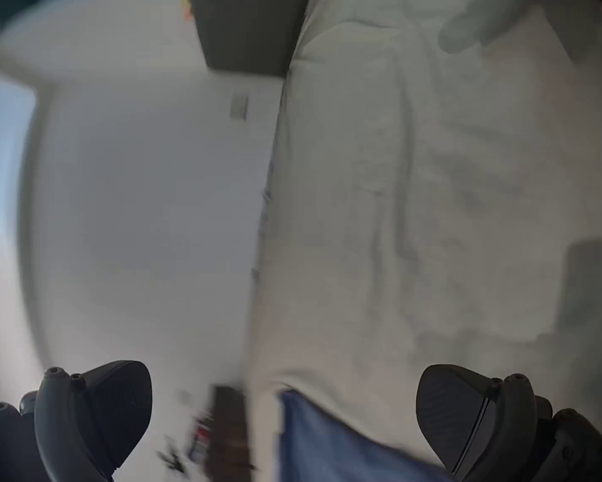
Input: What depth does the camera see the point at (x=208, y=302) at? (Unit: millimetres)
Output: 1431 millimetres
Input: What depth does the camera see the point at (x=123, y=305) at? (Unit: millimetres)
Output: 1271 millimetres
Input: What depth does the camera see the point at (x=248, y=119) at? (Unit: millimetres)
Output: 1306 millimetres
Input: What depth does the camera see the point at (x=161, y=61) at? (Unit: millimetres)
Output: 1075 millimetres
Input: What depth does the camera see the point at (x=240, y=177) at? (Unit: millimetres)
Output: 1355 millimetres
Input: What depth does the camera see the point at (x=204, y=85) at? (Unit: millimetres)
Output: 1193 millimetres
